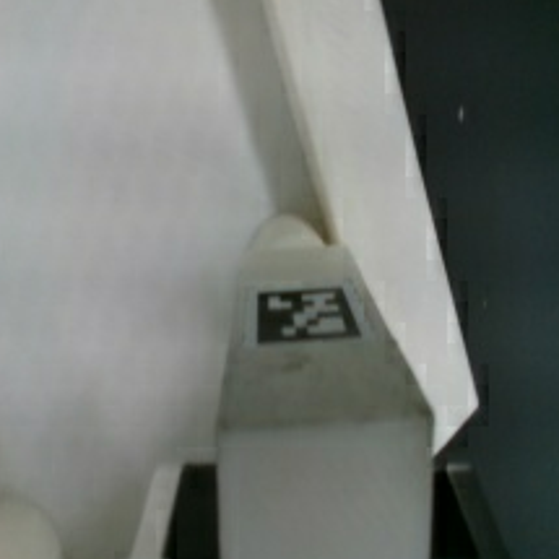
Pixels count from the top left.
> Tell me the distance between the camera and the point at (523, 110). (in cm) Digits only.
15.3
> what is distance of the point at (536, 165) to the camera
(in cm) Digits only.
15.6
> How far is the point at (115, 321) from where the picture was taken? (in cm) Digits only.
14.3
